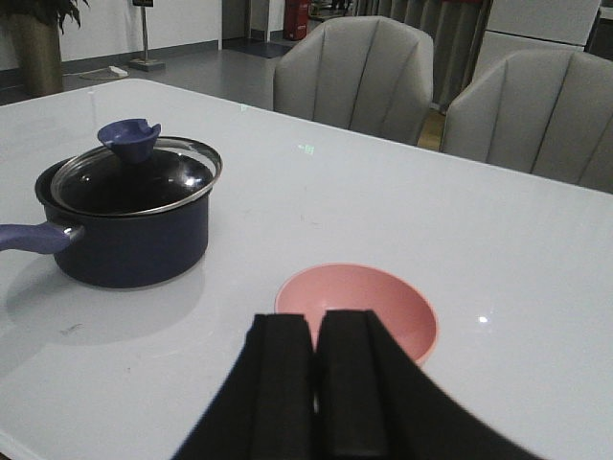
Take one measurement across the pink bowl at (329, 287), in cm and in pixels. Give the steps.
Physical size ≈ 13.5 cm
Edge pixels: (278, 293), (437, 323)
Size in pixels = √((437 − 278)² + (323 − 293)²) = 162 px
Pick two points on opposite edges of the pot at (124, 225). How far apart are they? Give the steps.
Physical size ≈ 15.2 cm
Edge pixels: (85, 282), (142, 137)
Size in pixels = √((142 − 85)² + (282 − 137)²) = 156 px
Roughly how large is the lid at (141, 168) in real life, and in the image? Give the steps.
Physical size ≈ 16.5 cm
Edge pixels: (60, 168), (221, 168)
Size in pixels = 221 − 60 = 161 px
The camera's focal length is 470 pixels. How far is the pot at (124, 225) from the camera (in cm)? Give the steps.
Distance from the camera = focal length × physical size / size in pixels = 470 × 15.2 / 156 = 45.8 cm
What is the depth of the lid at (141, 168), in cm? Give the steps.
Distance from the camera = focal length × physical size / size in pixels = 470 × 16.5 / 161 = 48.2 cm
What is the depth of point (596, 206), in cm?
76.4
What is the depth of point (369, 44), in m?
1.410
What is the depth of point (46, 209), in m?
0.436
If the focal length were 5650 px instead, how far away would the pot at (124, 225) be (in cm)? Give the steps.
Distance from the camera = focal length × physical size / size in pixels = 5650 × 15.2 / 156 = 550.5 cm
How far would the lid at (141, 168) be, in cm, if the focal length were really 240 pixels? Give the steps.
Distance from the camera = focal length × physical size / size in pixels = 240 × 16.5 / 161 = 24.6 cm
